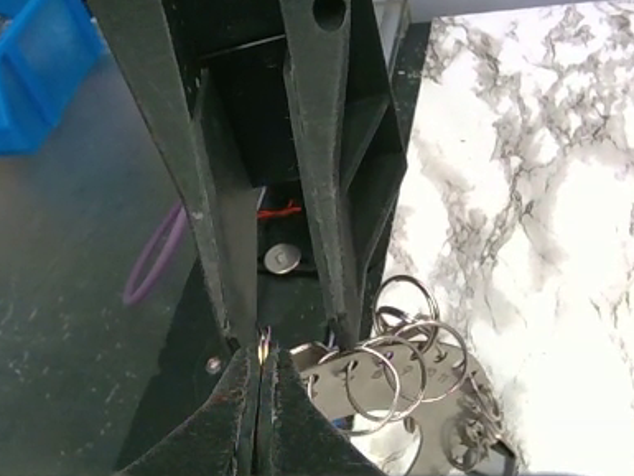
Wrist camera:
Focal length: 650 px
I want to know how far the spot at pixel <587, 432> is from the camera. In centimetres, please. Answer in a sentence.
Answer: Measured from the camera, the spot at pixel <587, 432> is 36.9 centimetres away.
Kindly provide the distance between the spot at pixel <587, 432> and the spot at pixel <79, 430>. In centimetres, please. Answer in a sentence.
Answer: As the crow flies, the spot at pixel <587, 432> to the spot at pixel <79, 430> is 33.4 centimetres.
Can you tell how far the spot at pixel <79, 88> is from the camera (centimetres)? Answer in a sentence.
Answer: From where the picture was taken, the spot at pixel <79, 88> is about 77.6 centimetres away.
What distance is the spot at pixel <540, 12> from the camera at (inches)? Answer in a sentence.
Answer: The distance from the camera to the spot at pixel <540, 12> is 26.0 inches.
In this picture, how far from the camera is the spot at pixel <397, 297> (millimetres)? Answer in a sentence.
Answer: Measured from the camera, the spot at pixel <397, 297> is 465 millimetres away.
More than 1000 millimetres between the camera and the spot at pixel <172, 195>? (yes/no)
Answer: No
